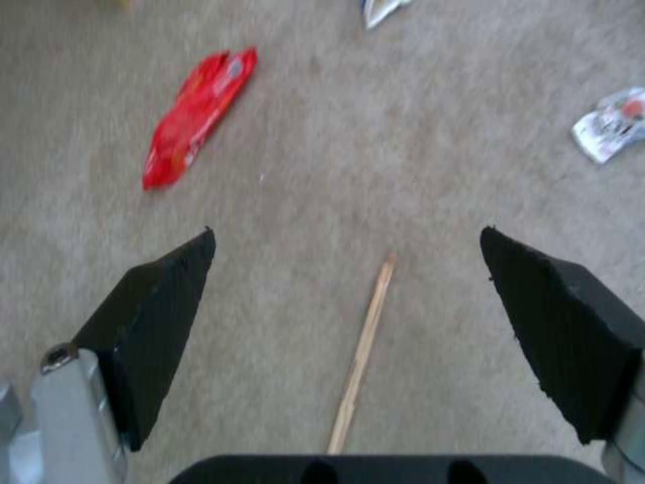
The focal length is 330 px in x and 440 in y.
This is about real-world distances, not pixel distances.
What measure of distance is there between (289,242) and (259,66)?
0.22m

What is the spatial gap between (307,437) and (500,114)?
1.214ft

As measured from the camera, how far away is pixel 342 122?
1.450ft

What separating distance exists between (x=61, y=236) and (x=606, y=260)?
27.58 inches

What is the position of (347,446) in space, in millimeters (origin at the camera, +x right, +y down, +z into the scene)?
(23, 164, 340)

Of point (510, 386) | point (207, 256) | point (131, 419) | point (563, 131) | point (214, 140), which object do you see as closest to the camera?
point (131, 419)

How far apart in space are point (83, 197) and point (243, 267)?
0.28 metres

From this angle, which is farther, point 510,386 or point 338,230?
point 338,230

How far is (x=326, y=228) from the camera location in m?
0.41

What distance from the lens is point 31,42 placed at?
1.957 ft

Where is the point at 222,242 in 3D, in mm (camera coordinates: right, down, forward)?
(-135, 4, 429)

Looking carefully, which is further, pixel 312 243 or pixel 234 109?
pixel 234 109

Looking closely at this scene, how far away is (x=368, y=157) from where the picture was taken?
42.2cm

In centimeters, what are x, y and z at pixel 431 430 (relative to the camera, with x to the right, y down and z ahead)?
(10.9, 14.8, 33.3)

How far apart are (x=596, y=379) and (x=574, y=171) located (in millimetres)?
377

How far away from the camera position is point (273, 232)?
42.0cm

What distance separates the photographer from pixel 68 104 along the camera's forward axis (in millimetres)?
543

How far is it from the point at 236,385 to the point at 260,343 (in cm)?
4.5

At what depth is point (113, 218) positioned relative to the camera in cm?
46.9

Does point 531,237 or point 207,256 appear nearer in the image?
point 207,256

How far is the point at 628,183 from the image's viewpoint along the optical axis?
1.171ft

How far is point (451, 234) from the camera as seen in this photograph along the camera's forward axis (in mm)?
379

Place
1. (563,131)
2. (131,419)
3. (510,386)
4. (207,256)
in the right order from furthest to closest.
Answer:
(563,131) > (510,386) > (207,256) > (131,419)
